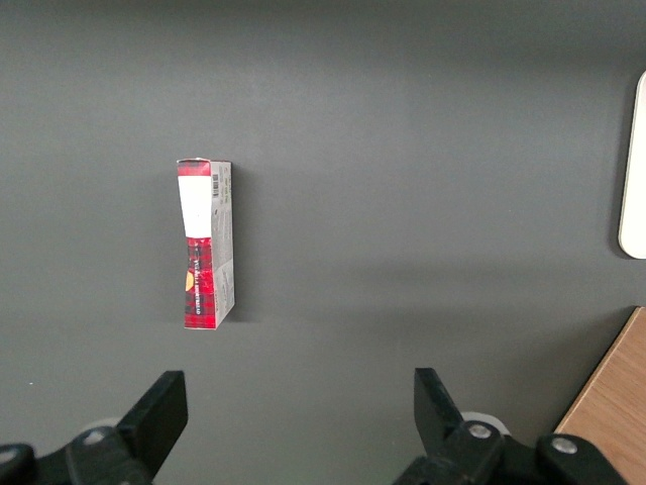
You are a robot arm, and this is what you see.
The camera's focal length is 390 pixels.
depth from camera for the surface at (130, 227)
A: 30.5 centimetres B: 9.3 centimetres C: 55.3 centimetres D: 16.9 centimetres
Answer: C
For this image, determine the depth of the surface at (527, 130).
A: 36.1 centimetres B: 52.8 centimetres
Answer: B
Depth reading at the surface at (579, 56)?
A: 51.1 centimetres B: 29.7 centimetres
Answer: A
What's nearer the camera in this picture, the surface at (454, 360) or the surface at (138, 36)?
A: the surface at (454, 360) B: the surface at (138, 36)
Answer: B
Compute the depth of the surface at (579, 298) in camera coordinates.
A: 57.2 centimetres B: 36.2 centimetres C: 90.4 centimetres D: 142.9 centimetres
Answer: A
